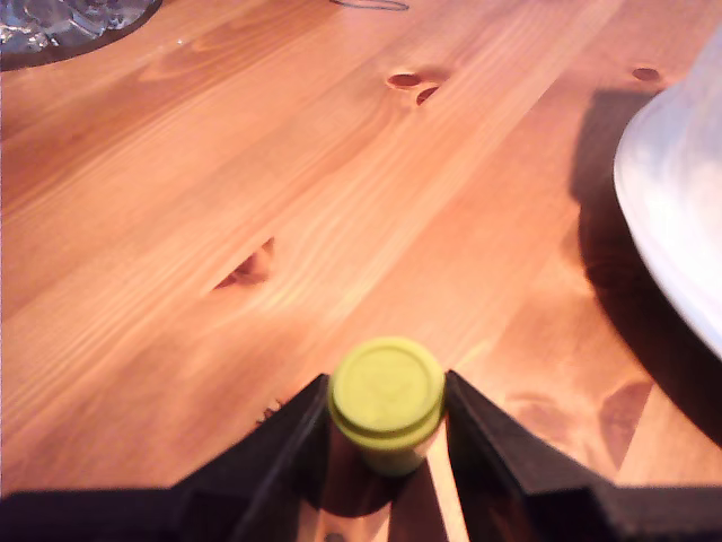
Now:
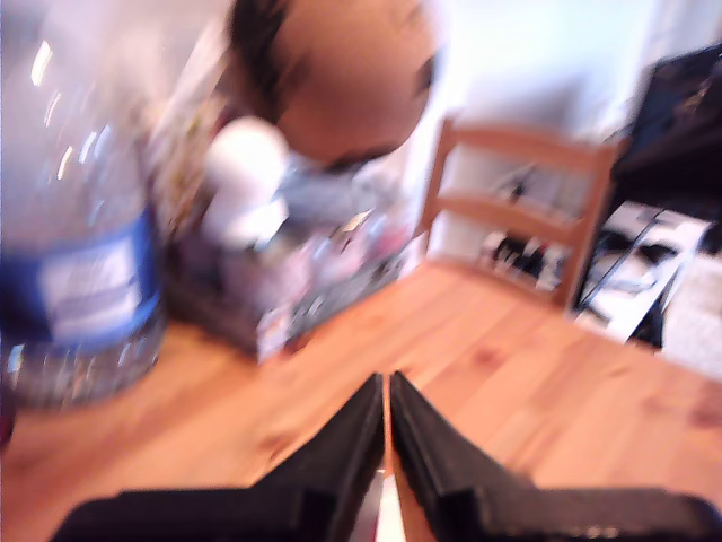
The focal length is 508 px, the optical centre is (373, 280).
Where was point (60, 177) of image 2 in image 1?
out of view
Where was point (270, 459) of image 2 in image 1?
[417, 106]
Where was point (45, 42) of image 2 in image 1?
out of view
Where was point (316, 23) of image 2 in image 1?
out of view
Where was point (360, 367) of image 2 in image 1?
out of view
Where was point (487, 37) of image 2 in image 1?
out of view
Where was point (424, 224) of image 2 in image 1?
out of view
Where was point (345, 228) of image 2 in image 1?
out of view
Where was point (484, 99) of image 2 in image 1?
out of view
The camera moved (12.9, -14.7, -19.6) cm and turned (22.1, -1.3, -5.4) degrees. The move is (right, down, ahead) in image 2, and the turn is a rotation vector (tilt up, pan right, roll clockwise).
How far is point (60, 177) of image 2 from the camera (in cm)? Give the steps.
Match in image 1: out of view, so can't triangulate
Depth by eye ≈ 41.6 cm
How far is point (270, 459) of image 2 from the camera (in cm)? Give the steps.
Match in image 1: (417, 106)
Lens distortion: small
With the camera's turn undone = (417, 106) rotated by (-22.1, 1.3, 5.4) degrees = (433, 313)
Parallax in x = 433 - 270 = 163 px
Pixels from centre = 433 - 373 = 60 px
Depth = (focal length · move right - pixels from centre · move ahead) / parallax = (508 · 12.9 - 60 · (-19.6)) / 163 = (6553.2 - (-1176)) / 163 = 7729.2 / 163 = 47.4 cm
